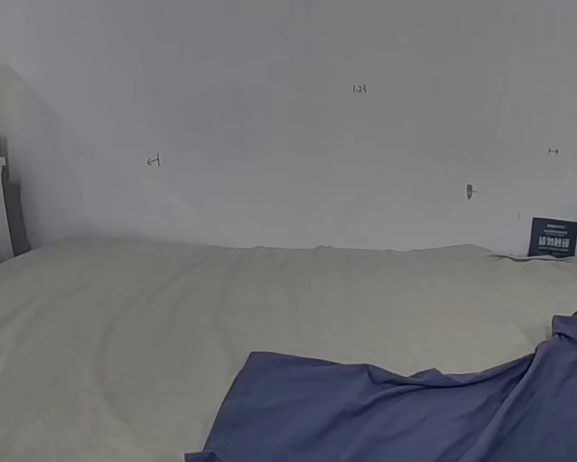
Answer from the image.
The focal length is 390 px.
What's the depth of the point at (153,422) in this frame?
It's about 0.37 m away.

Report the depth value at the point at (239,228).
It's roughly 1.23 m from the lens.

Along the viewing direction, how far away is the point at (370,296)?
Maybe 0.72 m.

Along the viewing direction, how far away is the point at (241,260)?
Roughly 0.97 m from the viewpoint.

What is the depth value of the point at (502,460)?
Around 0.29 m.

